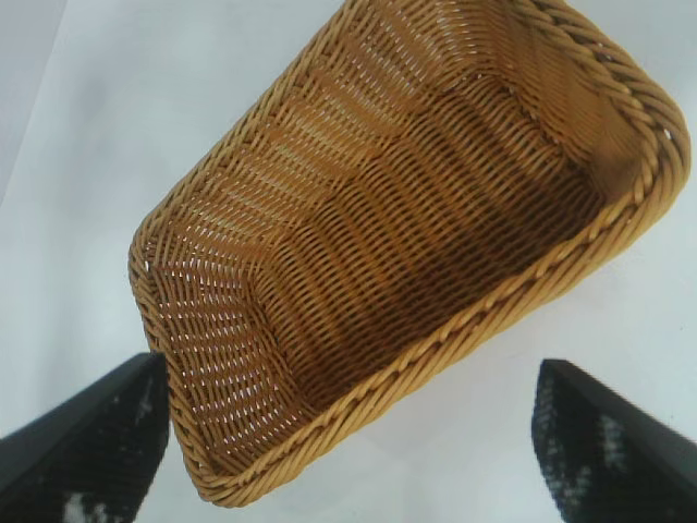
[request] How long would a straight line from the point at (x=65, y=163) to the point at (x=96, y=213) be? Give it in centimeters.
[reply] 8.5
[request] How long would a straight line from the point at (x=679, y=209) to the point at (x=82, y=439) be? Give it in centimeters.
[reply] 26.4
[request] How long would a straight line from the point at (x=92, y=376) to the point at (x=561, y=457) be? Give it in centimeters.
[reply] 44.4
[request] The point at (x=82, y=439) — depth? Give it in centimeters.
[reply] 8.4
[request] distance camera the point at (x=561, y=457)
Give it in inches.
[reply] 4.3
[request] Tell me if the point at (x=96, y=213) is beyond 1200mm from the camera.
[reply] No.
